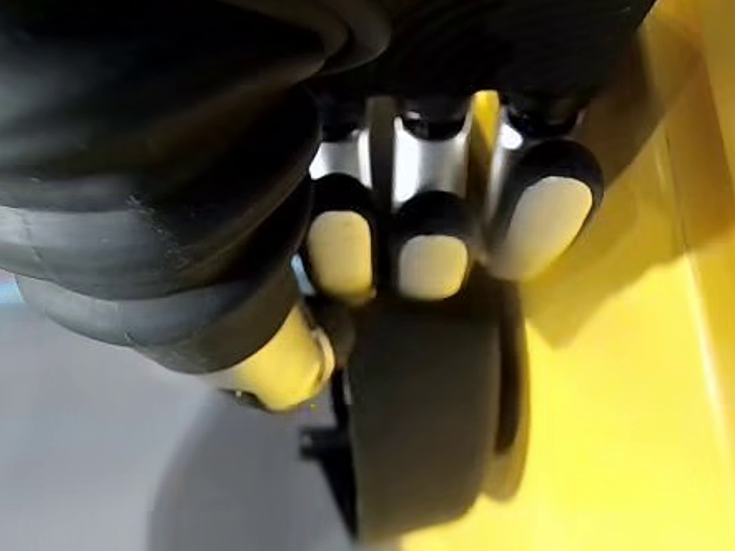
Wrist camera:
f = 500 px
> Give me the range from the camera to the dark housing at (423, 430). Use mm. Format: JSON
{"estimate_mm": 150}
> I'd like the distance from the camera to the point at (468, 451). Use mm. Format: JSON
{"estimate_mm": 157}
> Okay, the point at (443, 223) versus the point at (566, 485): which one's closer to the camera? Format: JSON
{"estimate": "point at (443, 223)"}
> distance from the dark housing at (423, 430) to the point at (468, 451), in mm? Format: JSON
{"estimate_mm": 18}
